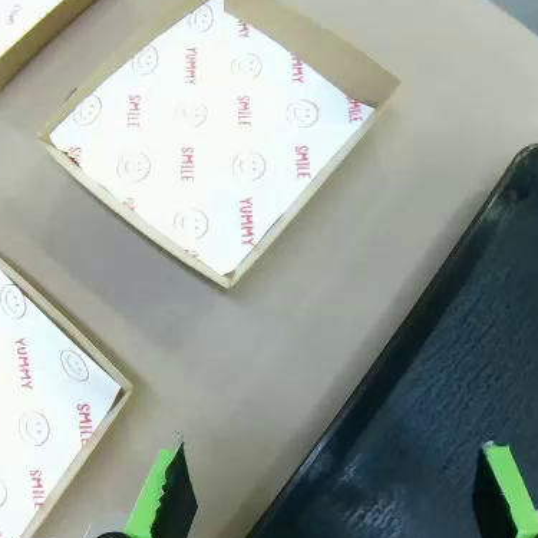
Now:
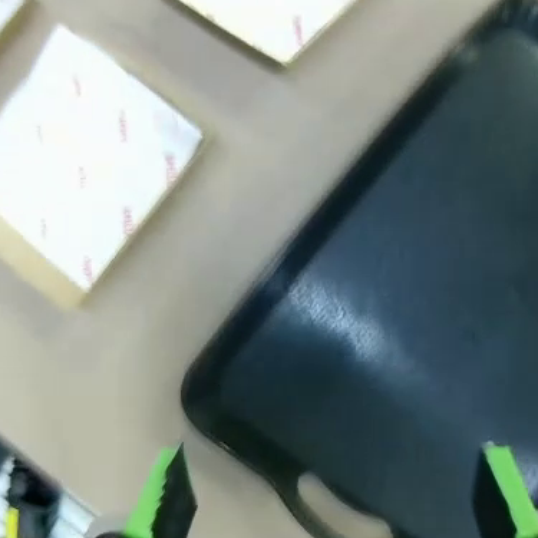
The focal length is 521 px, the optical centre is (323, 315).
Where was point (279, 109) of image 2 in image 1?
[224, 342]
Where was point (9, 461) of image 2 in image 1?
out of view
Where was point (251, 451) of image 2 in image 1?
out of view
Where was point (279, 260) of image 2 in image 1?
out of view
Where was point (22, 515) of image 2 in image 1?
out of view
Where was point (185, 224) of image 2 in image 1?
[110, 498]
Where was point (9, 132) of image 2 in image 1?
out of view
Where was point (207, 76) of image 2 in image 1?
[128, 294]
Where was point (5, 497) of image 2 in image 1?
out of view
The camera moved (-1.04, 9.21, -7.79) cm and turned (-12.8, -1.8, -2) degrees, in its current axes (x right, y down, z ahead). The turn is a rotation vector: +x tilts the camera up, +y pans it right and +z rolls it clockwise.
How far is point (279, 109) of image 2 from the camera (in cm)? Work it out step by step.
Match in image 1: (224, 342)
Lens distortion: too large to triangulate
Depth by eye ≈ 32.7 cm
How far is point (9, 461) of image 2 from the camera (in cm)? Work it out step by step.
Match in image 1: out of view, so can't triangulate
Depth by eye ≈ 45.6 cm
